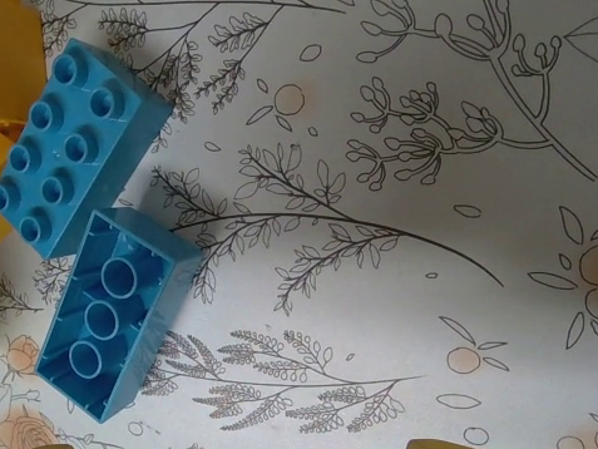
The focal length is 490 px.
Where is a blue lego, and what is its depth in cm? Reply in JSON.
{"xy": [97, 118], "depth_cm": 14.2}
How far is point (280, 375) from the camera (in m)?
0.159
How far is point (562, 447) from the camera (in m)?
0.131
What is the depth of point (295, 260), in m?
0.151
